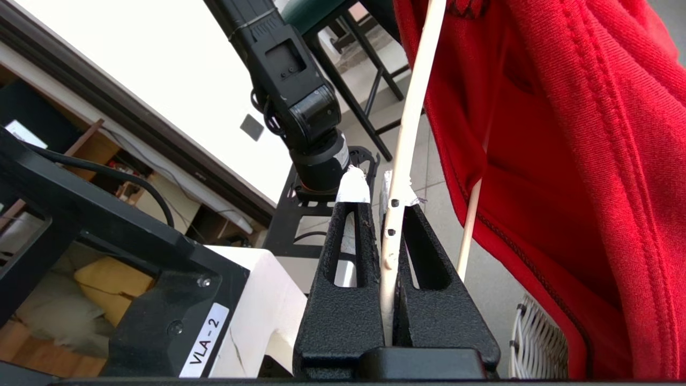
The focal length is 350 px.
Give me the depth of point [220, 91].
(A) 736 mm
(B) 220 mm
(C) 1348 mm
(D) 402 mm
C

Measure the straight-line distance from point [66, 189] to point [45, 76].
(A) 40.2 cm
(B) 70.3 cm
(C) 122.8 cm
C

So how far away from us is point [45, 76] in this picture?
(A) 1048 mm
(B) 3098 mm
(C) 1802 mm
A

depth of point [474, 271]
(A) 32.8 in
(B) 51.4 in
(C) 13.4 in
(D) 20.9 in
A

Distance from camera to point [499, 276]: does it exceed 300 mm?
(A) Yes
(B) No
A

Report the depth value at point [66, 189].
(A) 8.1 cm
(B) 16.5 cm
B

